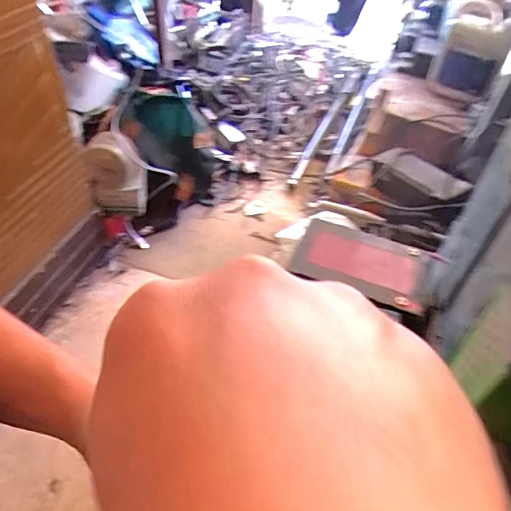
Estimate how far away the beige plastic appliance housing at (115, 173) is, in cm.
77.2
